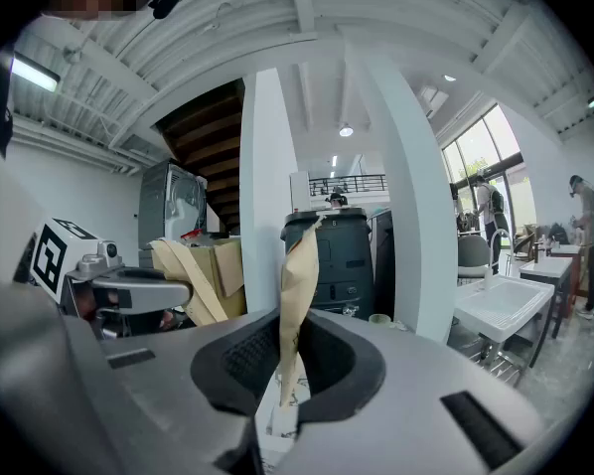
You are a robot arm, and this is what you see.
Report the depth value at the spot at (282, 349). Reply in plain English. Estimated at 9.5 centimeters.
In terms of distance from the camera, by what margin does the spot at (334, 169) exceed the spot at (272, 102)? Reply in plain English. Close to 427.3 centimeters.
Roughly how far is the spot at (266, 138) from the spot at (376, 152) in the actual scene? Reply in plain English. Roughly 579.8 centimeters in a straight line.
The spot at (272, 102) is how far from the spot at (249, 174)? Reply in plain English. Estimated: 121.2 centimeters.
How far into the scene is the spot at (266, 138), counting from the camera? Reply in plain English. It's 108.6 centimeters away.
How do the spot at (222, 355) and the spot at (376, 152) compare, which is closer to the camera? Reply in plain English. The spot at (222, 355) sits closer.
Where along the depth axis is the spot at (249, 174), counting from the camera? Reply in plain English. Close to 83.4 centimeters.
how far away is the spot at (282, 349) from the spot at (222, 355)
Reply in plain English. Straight line: 6.2 centimeters.
